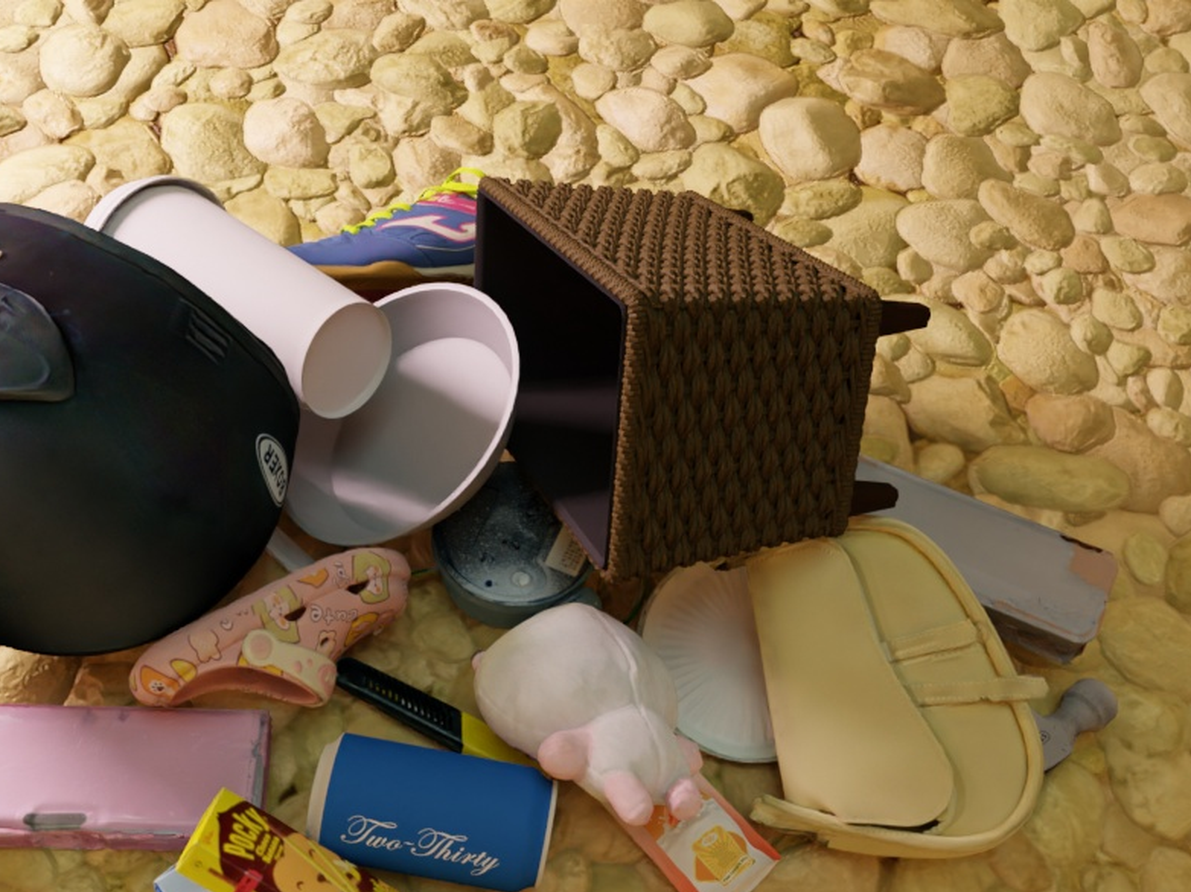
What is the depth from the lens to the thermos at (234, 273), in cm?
97.2
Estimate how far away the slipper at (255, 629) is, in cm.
89.7
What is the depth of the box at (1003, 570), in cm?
98.1
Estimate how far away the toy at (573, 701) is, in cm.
88.2
